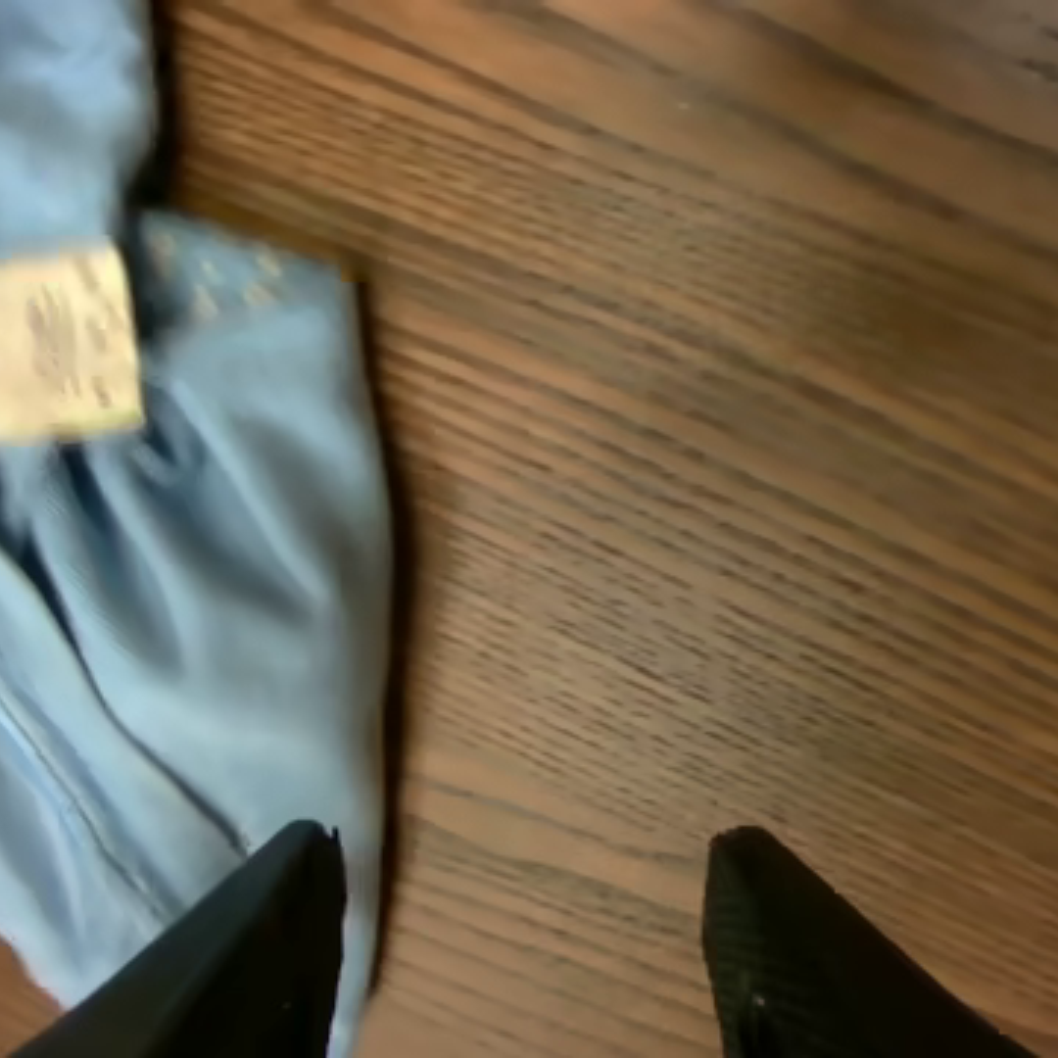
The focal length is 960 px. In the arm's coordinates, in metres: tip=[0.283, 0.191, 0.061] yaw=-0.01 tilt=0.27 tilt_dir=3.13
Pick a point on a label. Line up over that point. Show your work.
Label: pixel (36, 307)
Spot straight below the gripper: (637, 566)
Gap right in the image ~ -0.101 m
Gap up in the image ~ 0.039 m
Image right, in the arm's axes = (cos(yaw), sin(yaw)) = (cos(-0.01), sin(-0.01)) = (1.000, -0.010)
Image up, in the arm's axes = (-sin(yaw), cos(yaw)) = (0.010, 1.000)
Move = gap right * image right + gap up * image up = -0.101 * (1.000, -0.010) + 0.039 * (0.010, 1.000) = (-0.101, 0.040) m
Goal = tip + move = (0.283, 0.191) + (-0.101, 0.040) = (0.182, 0.231) m
Distance to move = sqrt((-0.101)**2 + 0.040**2) = 0.109 m
Lined up to begin with (within 0.02 m)? 0.109 >= 0.02, so no
